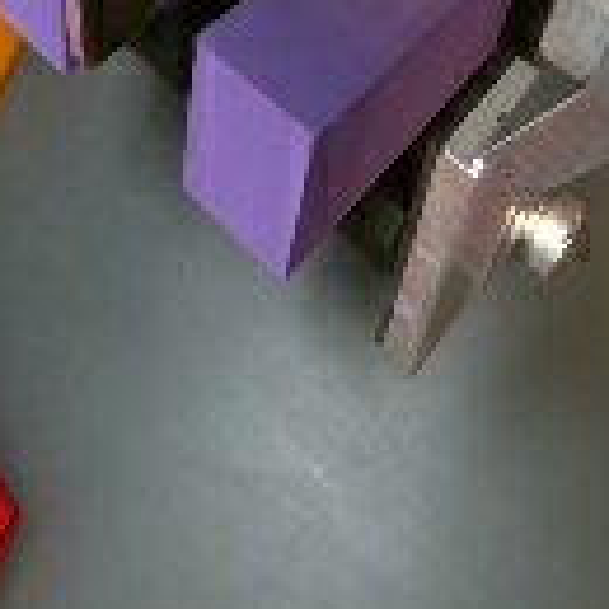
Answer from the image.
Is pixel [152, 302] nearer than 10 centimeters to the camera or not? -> No.
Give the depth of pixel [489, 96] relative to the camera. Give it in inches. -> The depth is 4.6 inches.
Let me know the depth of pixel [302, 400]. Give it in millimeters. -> Its depth is about 226 millimeters.
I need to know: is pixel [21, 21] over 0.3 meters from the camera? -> No.
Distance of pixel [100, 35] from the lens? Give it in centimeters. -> 17.3 centimeters.
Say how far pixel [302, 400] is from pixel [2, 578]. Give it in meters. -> 0.114 meters
